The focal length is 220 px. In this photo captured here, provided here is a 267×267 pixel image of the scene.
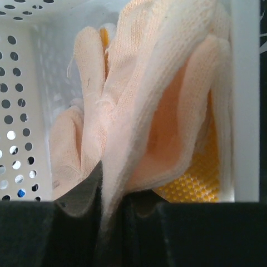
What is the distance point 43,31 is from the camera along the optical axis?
199mm

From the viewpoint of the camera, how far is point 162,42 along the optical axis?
3.21 inches

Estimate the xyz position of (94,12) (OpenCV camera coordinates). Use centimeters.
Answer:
(-3.0, -9.3, 16.6)

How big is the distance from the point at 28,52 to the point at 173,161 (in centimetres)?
19.4

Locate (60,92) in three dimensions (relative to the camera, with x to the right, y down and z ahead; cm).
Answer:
(-7.0, -4.0, 20.4)

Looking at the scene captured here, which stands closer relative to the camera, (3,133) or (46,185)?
(3,133)

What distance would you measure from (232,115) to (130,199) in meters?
0.07

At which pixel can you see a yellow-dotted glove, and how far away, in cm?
(191,186), 12.5 cm

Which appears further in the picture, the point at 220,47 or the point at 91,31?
the point at 91,31

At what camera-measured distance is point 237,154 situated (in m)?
0.12

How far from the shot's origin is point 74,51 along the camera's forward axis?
0.499 ft

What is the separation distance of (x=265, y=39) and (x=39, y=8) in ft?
0.54

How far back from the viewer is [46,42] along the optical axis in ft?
0.66

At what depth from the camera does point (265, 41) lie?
0.394 ft

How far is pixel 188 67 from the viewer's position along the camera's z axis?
93 millimetres

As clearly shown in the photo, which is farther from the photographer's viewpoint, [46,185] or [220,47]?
[46,185]

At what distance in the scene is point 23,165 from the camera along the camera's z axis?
8.42 inches

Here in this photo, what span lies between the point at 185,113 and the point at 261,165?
0.228 ft
